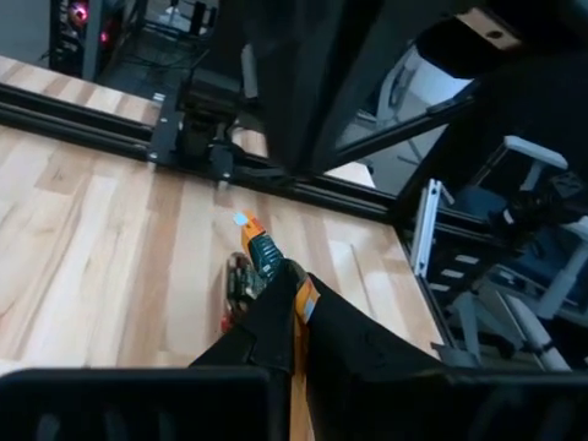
Estimate the depth separation of the black frame rail @ 110,116 relative to the spot at 216,292. Give it in centimeters. Leave out the unit.
14.4

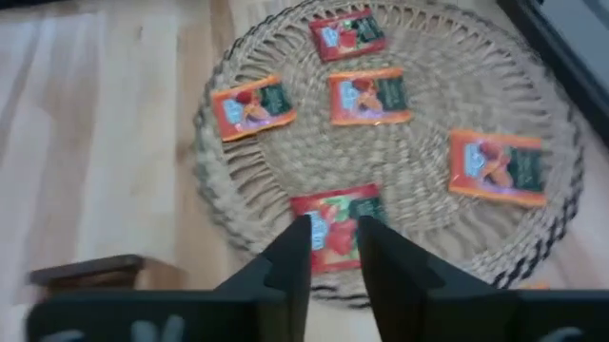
Estimate the depth separation of the spot at 261,34 relative to the spot at 465,329. Give it in centimeters. Leave out the unit.
31.7

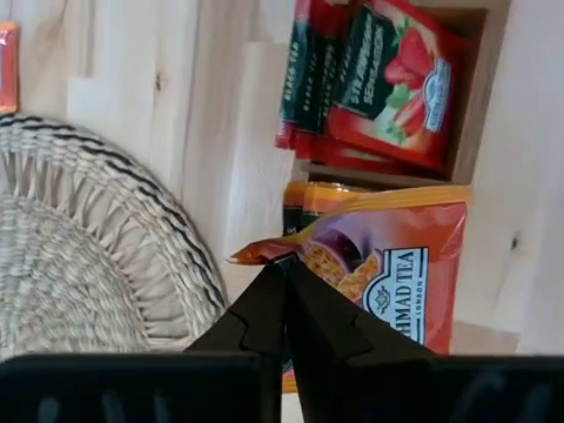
Estimate the depth separation of the spot at 558,114 relative to the spot at 281,266. Give it in centimeters. Leave out the unit.
10.1

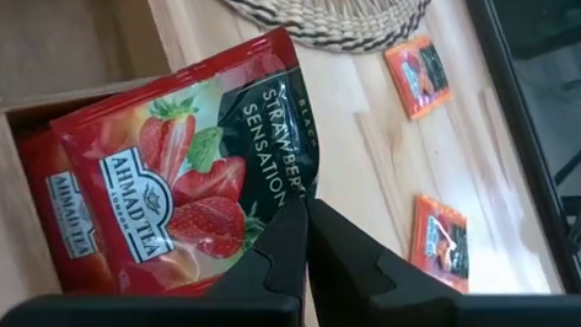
Estimate the depth separation of the spot at 1,176 relative to the spot at 272,234. Give it in centimeters. Leave out the unit.
4.0

